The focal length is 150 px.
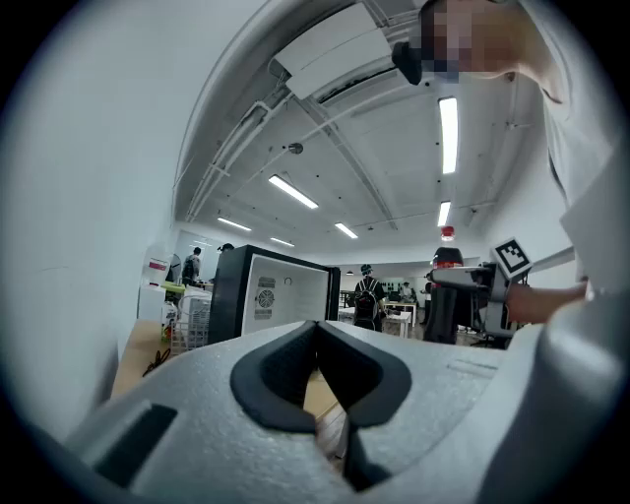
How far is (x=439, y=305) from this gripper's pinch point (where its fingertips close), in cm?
23.0

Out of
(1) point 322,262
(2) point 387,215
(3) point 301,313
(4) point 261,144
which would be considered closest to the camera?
(3) point 301,313

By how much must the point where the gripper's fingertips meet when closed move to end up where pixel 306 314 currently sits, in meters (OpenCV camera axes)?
(-0.052, 0.272, 0.589)

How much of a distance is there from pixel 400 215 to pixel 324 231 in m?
3.13

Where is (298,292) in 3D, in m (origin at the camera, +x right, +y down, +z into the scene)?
(-0.090, 0.234, 0.769)

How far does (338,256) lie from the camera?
19.857 ft

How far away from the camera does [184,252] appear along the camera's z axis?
396.4 centimetres

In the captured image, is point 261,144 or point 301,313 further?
point 261,144

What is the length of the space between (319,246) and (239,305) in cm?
614.3

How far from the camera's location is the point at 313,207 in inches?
126.43

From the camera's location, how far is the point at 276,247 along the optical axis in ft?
20.78

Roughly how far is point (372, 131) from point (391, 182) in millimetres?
1412

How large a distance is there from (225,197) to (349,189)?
3956mm

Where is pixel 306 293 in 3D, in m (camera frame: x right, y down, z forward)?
(-0.045, 0.227, 0.732)

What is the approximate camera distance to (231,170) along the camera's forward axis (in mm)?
3162

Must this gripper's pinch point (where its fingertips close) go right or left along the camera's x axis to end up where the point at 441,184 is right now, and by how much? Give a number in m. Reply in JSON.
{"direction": "right", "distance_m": 2.909}

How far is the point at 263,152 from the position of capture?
8.701 feet

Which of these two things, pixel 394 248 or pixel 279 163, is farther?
pixel 394 248

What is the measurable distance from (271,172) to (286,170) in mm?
410

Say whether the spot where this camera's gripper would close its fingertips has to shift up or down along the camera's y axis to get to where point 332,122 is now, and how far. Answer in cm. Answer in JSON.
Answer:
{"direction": "up", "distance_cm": 191.3}

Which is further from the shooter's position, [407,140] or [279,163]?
[279,163]

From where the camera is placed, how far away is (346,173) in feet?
10.13

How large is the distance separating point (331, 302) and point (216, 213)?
5.84 metres

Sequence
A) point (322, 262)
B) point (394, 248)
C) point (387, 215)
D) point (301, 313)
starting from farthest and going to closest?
point (322, 262) > point (394, 248) > point (387, 215) > point (301, 313)

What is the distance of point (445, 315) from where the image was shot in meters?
0.19

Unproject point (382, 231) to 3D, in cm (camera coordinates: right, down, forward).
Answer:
(262.3, -68.0, 551.4)

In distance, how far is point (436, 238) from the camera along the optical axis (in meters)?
4.51
